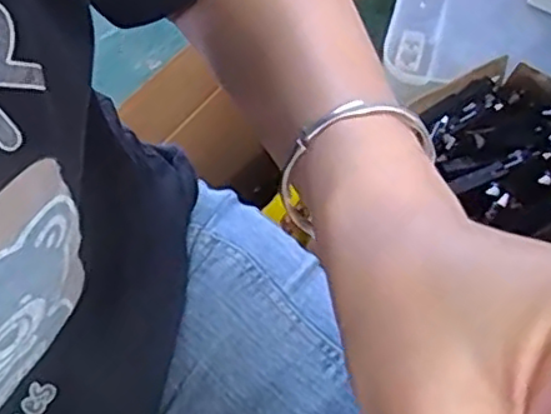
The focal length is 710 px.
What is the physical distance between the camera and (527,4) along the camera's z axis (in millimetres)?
909

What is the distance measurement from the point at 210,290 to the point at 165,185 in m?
0.096

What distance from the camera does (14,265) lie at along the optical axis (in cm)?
21.4

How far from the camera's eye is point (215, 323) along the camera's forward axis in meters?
0.401

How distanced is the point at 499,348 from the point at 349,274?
49mm

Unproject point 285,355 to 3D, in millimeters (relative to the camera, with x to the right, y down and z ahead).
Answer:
(6, 76, 386)

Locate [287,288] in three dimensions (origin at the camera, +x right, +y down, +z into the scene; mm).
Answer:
(7, 44, 415)

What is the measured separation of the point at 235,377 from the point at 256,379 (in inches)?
0.45

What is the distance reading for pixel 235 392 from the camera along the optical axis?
1.252 ft

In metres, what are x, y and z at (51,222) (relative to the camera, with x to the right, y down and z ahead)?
(-0.068, 0.004, 0.222)

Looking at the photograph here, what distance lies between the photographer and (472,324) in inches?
5.61

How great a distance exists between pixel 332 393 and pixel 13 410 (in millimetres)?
148

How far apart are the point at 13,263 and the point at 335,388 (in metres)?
0.204

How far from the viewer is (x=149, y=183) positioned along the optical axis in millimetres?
479

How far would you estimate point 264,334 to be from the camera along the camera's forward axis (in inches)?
15.53

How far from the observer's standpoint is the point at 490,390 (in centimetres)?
13.9

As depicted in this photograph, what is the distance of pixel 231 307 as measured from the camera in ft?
1.329
